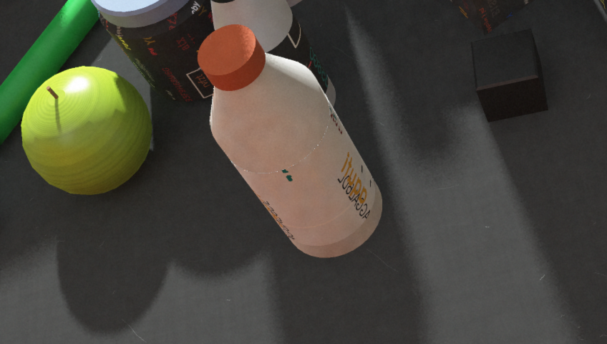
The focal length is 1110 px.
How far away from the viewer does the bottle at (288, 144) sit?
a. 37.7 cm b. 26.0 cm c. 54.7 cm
c
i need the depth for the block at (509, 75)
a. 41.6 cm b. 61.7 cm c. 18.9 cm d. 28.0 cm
b
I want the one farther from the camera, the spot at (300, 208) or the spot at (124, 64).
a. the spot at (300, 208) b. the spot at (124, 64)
b
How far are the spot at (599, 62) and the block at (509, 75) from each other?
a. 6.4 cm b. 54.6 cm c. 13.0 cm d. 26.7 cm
a
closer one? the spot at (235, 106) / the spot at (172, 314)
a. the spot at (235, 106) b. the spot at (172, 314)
a
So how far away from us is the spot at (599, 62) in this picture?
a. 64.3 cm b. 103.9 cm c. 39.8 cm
a
